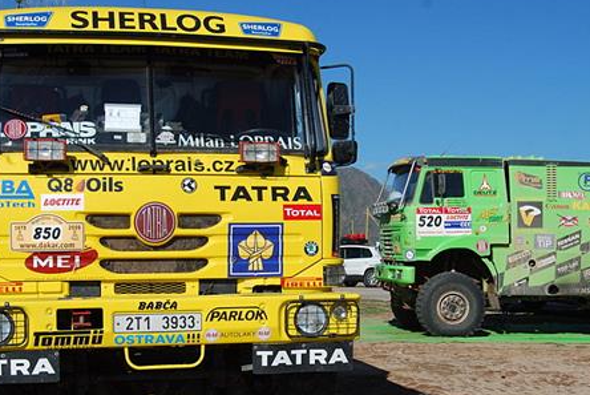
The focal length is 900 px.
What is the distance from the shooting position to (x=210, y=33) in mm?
5667

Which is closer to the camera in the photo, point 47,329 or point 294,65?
point 47,329

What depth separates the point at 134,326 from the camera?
16.4 ft

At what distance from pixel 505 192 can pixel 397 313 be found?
8.99 ft

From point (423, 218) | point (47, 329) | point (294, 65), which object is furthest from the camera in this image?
point (423, 218)

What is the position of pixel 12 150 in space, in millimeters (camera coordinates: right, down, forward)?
(-1663, -273, 5350)

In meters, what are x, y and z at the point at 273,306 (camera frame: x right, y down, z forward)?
(-0.13, 0.62, 5.15)

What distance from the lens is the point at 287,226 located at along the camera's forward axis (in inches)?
216

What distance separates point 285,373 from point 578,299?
1022cm

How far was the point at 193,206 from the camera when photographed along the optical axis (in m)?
5.35

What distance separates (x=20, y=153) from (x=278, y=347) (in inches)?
74.6

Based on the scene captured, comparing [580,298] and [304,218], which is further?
[580,298]

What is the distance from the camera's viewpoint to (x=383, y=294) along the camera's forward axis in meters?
24.8

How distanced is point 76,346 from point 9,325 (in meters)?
0.37

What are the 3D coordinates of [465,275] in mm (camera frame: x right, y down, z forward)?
(2595, 1191, 13634)

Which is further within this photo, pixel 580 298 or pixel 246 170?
pixel 580 298

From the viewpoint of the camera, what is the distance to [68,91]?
558 cm

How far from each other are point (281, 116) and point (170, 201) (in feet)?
3.22

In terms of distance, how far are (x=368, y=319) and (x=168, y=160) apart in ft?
38.1

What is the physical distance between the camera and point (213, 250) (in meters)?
5.38

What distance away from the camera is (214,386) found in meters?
5.64

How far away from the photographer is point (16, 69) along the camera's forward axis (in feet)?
18.2

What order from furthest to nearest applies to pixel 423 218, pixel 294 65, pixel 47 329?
pixel 423 218, pixel 294 65, pixel 47 329
